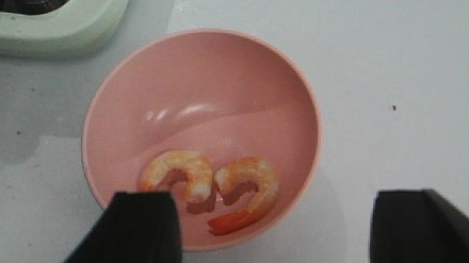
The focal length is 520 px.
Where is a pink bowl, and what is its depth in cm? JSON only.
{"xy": [215, 93], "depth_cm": 35.3}
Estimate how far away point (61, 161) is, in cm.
35.2
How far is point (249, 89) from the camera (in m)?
0.347
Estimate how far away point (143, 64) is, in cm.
32.5
